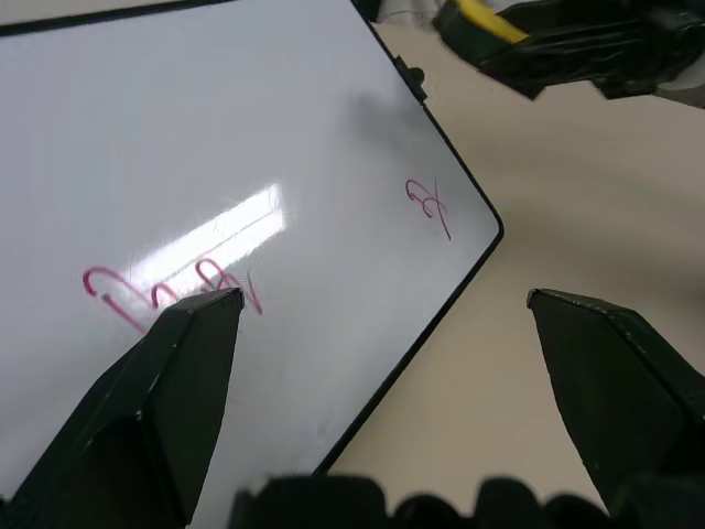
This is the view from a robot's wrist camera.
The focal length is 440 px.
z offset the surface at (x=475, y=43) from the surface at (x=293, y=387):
31 millimetres
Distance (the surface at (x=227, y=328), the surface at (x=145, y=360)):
29 millimetres
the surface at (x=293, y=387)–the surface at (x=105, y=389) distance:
111 millimetres
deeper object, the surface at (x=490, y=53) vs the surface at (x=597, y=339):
The surface at (x=490, y=53)
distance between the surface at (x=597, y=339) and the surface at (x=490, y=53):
167 millimetres
